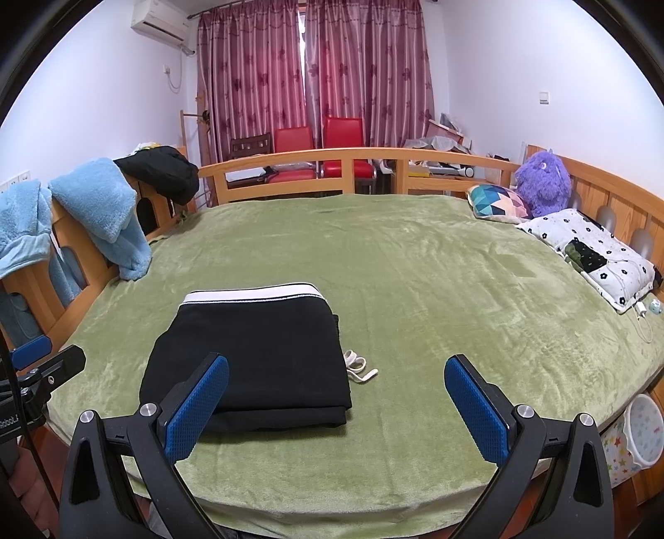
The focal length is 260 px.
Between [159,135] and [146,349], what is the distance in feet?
7.13

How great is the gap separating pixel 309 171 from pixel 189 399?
2158mm

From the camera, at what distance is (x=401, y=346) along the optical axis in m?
0.44

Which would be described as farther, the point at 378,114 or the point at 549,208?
the point at 378,114

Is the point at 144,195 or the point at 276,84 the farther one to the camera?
the point at 276,84

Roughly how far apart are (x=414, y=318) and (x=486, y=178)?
5.342 ft

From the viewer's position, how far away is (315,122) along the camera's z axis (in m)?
2.17

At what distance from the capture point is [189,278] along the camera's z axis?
67.3cm

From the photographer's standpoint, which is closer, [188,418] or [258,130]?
[188,418]

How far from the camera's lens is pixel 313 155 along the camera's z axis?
1.14m

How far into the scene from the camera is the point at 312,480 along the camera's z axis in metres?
0.24

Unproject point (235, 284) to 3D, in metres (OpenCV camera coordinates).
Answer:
(-0.269, 0.009, 0.633)

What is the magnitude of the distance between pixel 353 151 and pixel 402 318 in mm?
949

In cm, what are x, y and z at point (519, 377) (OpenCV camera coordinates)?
(31.3, 16.6, 34.0)

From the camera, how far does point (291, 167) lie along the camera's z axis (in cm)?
199.7

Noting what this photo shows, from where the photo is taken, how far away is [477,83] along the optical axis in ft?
4.97

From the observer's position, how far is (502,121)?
136.9 centimetres

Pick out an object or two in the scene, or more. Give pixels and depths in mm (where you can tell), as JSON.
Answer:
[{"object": "white drawstring", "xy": [358, 367], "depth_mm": 401}, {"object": "star-patterned bin", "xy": [641, 431]}]
